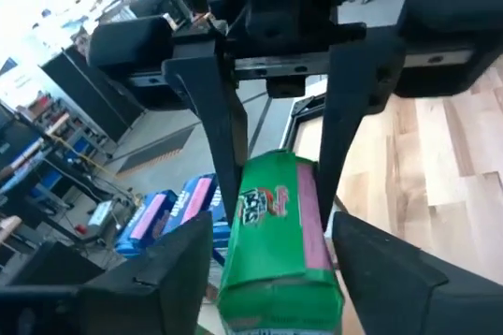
The arm's lateral step to align the jaws with the blue box located at [150, 225] is 4.0 inches to the left.
To point right at the green box located at [281, 299], I need to shift 0.0 inches to the right and 0.3 inches down.
Along the gripper's pointing direction, the blue box located at [150, 225] lies ahead of the fingertips by 6.4 inches.
Aiming the end effector at the blue box located at [150, 225] requires, in the camera image, a move down.
